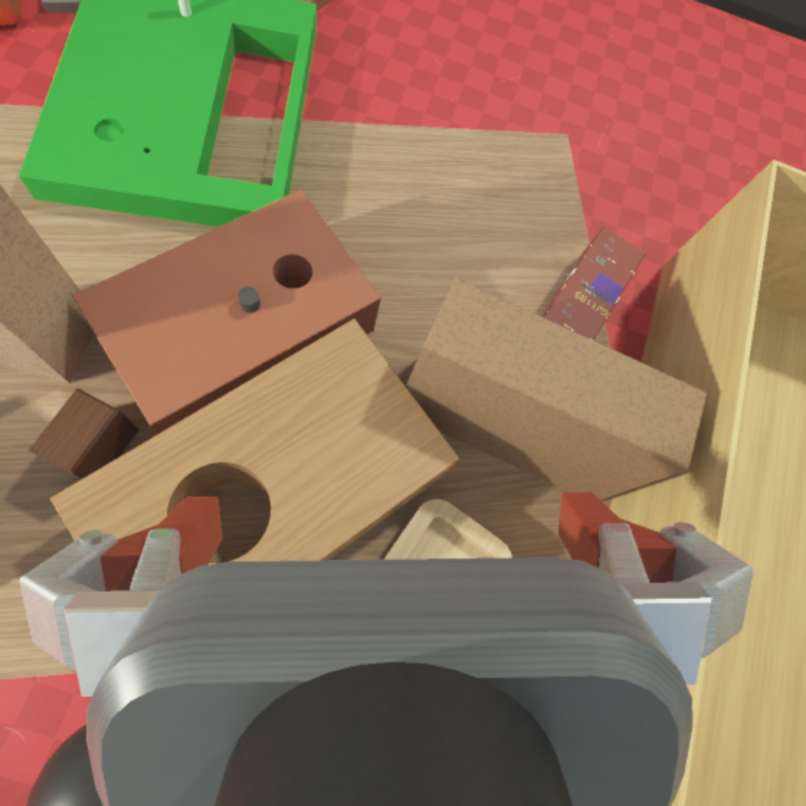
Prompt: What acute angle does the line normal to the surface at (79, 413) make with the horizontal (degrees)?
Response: 90 degrees

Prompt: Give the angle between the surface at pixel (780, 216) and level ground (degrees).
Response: 90 degrees

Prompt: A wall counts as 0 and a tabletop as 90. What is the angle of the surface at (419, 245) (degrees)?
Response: 90 degrees

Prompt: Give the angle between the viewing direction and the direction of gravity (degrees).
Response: 20 degrees

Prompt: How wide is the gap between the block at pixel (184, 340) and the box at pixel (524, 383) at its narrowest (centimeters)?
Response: 3.1 cm

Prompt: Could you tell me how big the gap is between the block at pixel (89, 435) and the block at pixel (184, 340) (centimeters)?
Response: 0.8 cm

